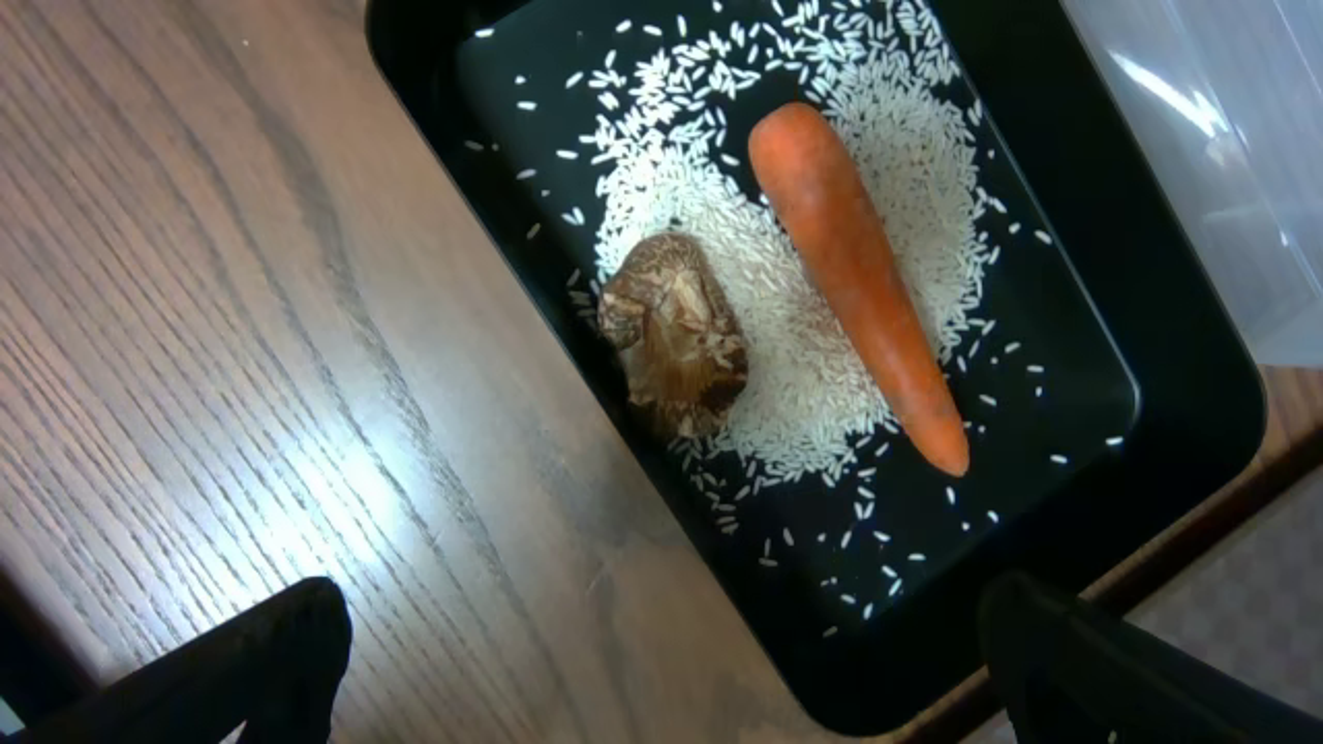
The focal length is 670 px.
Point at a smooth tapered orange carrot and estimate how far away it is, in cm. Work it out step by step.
Position in the image: (801, 162)
Edge pixels: (773, 114), (968, 464)
Span in the image = √((968 - 773)² + (464 - 114)²) = 401 px
Real span ≈ 13.5 cm
Depth = focal length · real span / span in the image = 670 · 13.5 / 401 = 22.6 cm
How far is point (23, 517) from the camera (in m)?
0.211
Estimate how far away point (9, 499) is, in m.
0.211
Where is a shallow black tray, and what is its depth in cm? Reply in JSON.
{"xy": [1137, 344], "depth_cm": 24.9}
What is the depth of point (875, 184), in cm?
23.9
